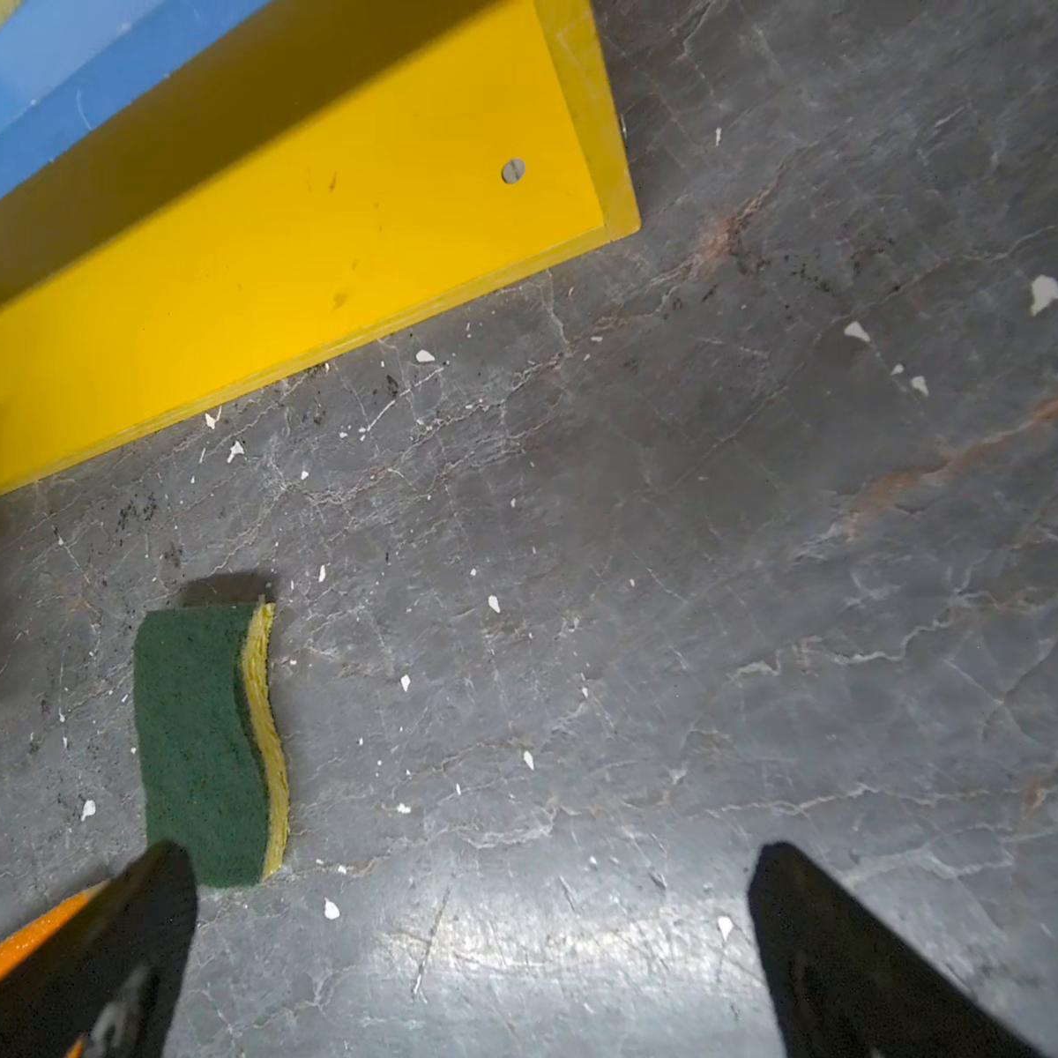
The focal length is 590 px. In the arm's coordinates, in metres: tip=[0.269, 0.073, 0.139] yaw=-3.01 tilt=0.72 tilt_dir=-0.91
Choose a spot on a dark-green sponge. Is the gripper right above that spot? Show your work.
Dark-green sponge: at (205, 741)
Where the gripper would land: (615, 728)
Gap right in the picture ≈ -0.172 m
Gap up in the picture ≈ -0.012 m
Picture right, in the arm's axes = (cos(yaw), sin(yaw)) = (cos(-3.01), sin(-3.01)) = (-0.991, -0.131)
Picture up, in the arm's axes = (-sin(yaw), cos(yaw)) = (0.131, -0.991)
Move = gap right × picture right + gap up × picture up = -0.172 × (-0.991, -0.131) + (-0.012) × (0.131, -0.991) = (0.169, 0.034) m
Target = tip + move = (0.269, 0.073) + (0.169, 0.034) = (0.438, 0.107) m
Distance to move = √(0.169² + 0.034²) = 0.172 m
Lined up (within 0.02 m)? 0.172 ≥ 0.02, so no
